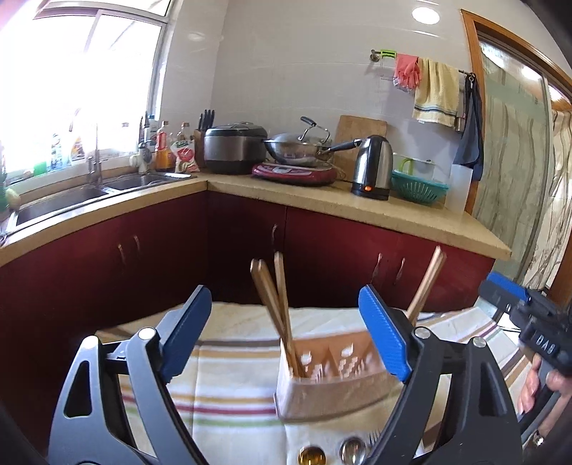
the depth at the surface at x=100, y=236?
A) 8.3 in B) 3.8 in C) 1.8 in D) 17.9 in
D
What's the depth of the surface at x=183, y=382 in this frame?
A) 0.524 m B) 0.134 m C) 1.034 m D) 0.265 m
D
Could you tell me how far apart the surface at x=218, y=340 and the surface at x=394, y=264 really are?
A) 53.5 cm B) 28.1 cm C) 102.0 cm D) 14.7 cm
A
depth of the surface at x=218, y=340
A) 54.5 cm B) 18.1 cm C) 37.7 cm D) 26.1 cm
C
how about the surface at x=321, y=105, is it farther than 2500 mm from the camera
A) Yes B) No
B
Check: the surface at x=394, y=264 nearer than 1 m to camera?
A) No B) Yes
B
